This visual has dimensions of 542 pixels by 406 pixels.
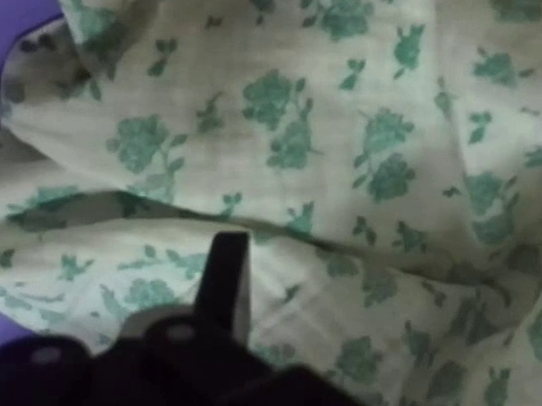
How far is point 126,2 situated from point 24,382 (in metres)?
0.111

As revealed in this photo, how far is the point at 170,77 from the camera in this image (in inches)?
7.16

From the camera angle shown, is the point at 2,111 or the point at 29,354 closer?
the point at 29,354

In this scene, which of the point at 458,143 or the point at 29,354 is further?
the point at 458,143

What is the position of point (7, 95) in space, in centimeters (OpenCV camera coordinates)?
(-6.5, -2.7, 19.1)

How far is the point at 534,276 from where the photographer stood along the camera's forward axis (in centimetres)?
19.4

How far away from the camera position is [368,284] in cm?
21.0

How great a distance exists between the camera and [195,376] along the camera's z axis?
106 millimetres

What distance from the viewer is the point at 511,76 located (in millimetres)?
173

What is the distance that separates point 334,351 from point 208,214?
2.08 inches

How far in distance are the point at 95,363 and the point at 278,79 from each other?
0.100 m

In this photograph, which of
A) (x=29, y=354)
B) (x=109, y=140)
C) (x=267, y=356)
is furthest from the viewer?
(x=267, y=356)

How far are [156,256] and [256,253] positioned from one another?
2.6 centimetres

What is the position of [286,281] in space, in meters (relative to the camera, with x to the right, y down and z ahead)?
(0.004, 0.021, 0.201)

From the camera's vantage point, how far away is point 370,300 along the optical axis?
0.210 meters

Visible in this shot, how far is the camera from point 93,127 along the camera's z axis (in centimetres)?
18.2

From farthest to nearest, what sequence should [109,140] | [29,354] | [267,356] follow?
[267,356]
[109,140]
[29,354]

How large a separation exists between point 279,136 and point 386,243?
0.161ft

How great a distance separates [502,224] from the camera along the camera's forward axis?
0.203 metres

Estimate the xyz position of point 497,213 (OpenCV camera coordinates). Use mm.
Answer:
(62, 3, 202)

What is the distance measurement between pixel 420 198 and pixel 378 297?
32 millimetres

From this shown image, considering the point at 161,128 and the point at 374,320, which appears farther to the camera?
the point at 374,320

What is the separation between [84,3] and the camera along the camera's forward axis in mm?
184
